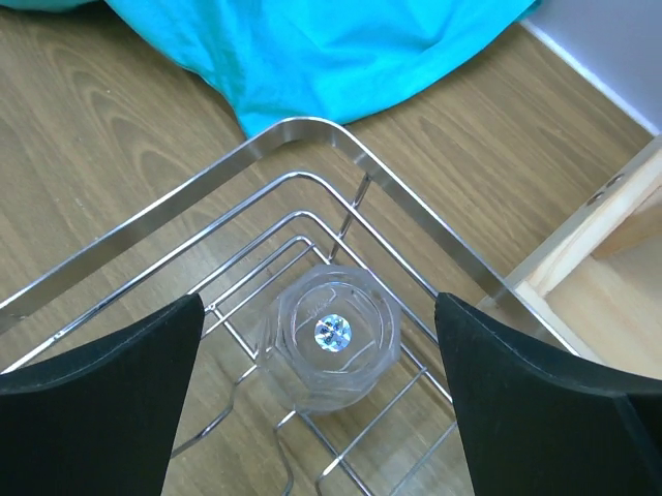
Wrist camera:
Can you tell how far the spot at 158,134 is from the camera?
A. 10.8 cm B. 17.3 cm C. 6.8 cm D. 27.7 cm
D

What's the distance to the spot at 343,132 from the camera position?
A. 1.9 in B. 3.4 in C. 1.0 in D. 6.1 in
D

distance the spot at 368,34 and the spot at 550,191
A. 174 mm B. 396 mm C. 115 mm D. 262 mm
A

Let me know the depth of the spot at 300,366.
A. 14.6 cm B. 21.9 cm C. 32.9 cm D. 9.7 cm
A

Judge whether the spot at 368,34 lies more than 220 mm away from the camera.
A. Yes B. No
A

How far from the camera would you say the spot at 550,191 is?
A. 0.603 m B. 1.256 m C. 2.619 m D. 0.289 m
D

